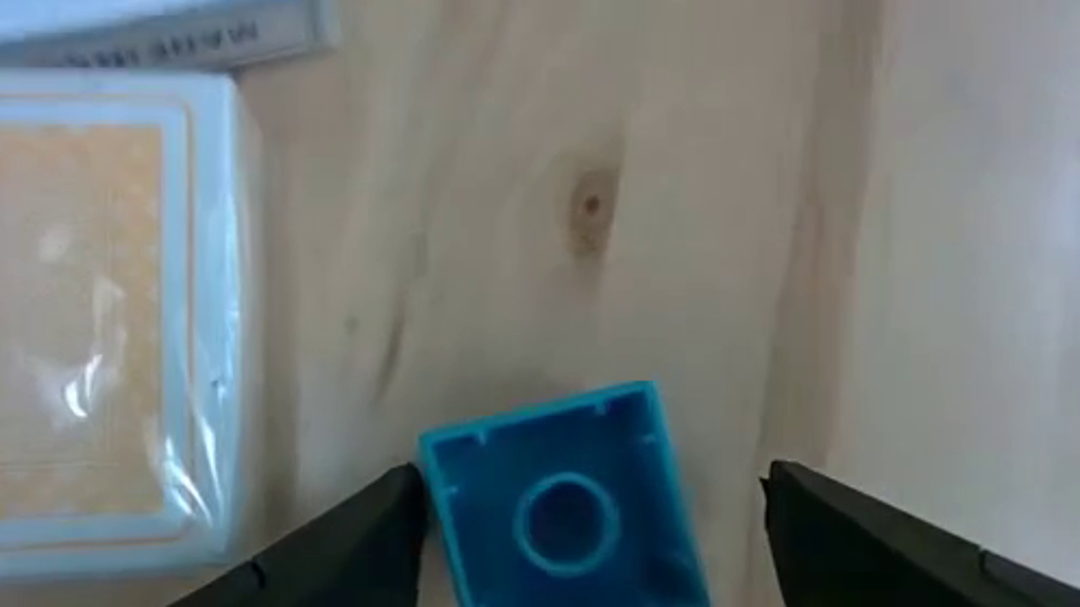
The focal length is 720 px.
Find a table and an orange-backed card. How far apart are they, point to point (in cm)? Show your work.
Table: at (983, 257), depth ≈ 14.0 cm
Orange-backed card: at (20, 325), depth ≈ 9.5 cm
Gap across the image ≈ 15.8 cm
Depth gap = 14.0 − 9.5 = 4.5 cm
Total distance = √(gap across the image² + depth gap²) = √(15.8² + 4.5²) = 16.4 cm
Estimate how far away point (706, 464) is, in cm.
13.0
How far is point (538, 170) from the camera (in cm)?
13.0
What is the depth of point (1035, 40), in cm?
14.4
